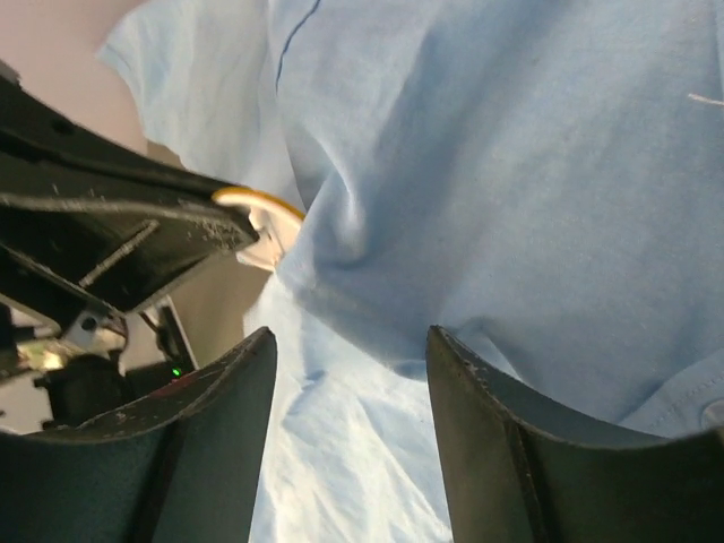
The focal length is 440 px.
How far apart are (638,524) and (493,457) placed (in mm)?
35

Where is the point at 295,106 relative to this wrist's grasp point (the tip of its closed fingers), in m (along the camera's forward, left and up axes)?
(0.006, 0.020, 0.079)

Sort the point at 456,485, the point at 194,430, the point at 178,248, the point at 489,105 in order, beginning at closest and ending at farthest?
the point at 194,430 < the point at 456,485 < the point at 489,105 < the point at 178,248

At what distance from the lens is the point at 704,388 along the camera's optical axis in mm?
93

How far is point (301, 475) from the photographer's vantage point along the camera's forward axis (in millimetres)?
325

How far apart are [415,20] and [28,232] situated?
0.507ft

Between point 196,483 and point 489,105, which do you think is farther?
point 489,105

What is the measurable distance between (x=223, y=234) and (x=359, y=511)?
0.670 feet

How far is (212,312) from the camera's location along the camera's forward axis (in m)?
0.45

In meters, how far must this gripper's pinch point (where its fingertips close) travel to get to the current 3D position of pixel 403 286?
0.03

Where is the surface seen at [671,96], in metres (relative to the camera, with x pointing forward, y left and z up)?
(0.099, -0.070, 0.040)

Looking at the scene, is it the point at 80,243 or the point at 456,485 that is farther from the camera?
the point at 80,243

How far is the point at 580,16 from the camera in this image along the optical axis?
0.379 ft

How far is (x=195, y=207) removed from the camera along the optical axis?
5.73 inches

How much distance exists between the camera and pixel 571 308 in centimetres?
12.1

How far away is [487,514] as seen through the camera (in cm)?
8.3

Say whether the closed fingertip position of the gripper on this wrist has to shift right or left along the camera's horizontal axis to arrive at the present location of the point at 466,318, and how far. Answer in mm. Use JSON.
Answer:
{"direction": "right", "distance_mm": 38}

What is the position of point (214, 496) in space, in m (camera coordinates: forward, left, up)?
(0.084, 0.028, -0.042)

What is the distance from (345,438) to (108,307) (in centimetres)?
15.5

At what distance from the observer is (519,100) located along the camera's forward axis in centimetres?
12.8

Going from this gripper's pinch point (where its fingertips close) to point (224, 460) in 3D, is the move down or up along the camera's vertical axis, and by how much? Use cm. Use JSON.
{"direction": "down", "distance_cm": 1.8}

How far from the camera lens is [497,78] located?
131 millimetres

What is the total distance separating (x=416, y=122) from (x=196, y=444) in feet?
0.37

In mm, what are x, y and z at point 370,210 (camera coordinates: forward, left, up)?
(146, -3, 21)

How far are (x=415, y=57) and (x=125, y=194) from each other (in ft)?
0.34

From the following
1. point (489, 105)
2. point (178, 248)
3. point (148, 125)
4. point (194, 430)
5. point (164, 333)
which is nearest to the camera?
point (194, 430)
